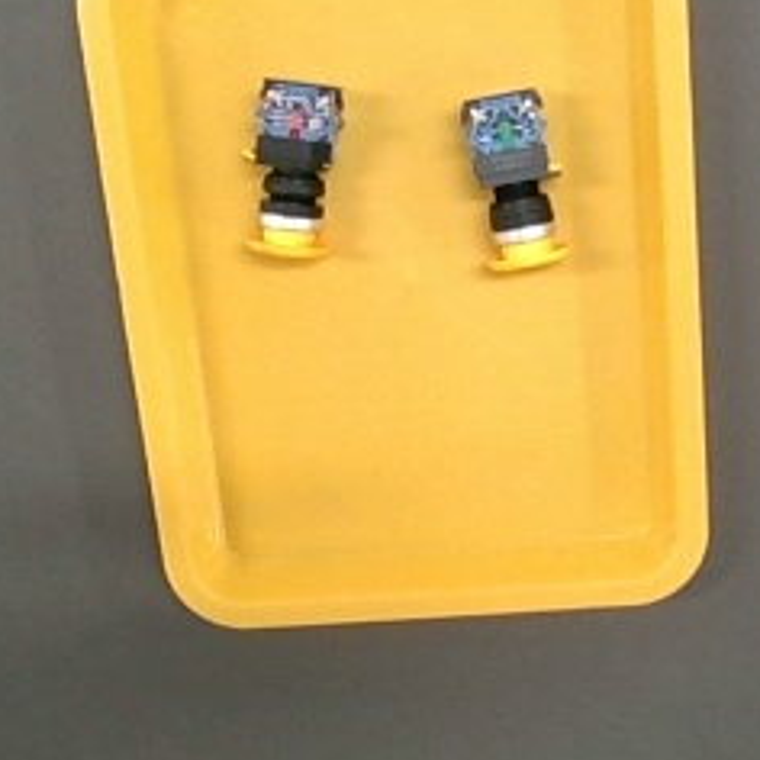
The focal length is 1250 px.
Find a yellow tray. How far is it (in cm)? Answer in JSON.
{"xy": [397, 429], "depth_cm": 61.8}
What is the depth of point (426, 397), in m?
0.613
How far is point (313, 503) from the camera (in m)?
0.630
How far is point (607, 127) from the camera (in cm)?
57.5
